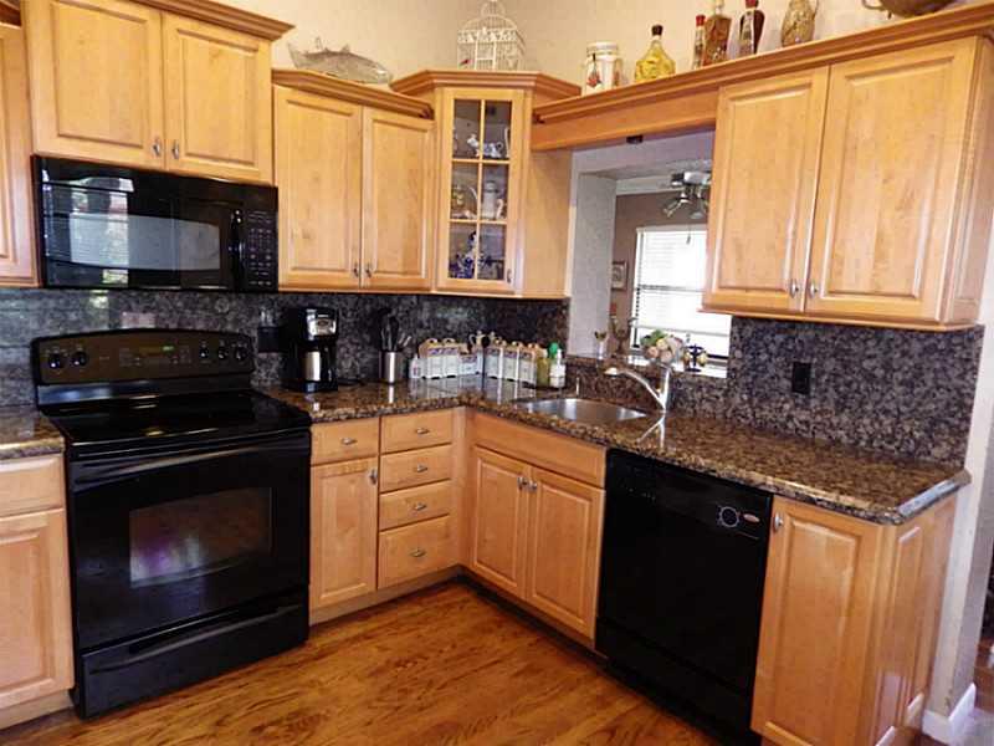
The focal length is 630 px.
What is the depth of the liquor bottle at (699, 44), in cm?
233.0
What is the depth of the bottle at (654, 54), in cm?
245.0
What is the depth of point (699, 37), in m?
2.30
